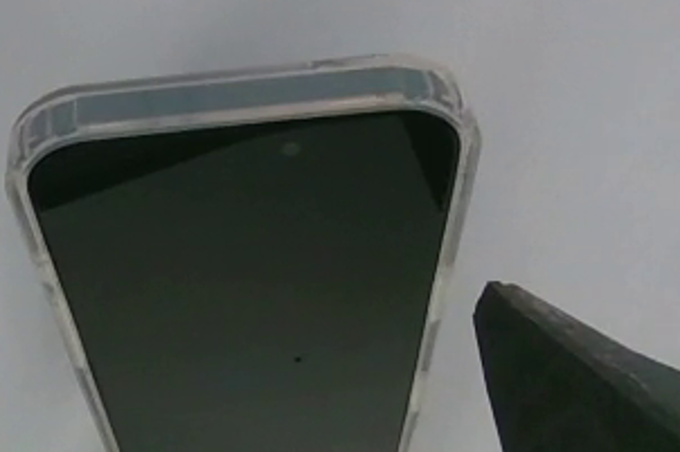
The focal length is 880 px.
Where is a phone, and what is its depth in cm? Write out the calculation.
Pixel: (246, 230)
Opposite edges: (54, 307), (448, 267)
Apparent size = sqrt((448 - 54)^2 + (307 - 267)^2) = 396 px
Real size: about 7.3 cm
Depth = focal length * real size / apparent size = 880 * 7.3 / 396 = 16.2 cm
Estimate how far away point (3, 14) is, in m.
0.325
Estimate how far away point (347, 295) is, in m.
0.166
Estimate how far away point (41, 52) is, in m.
0.321
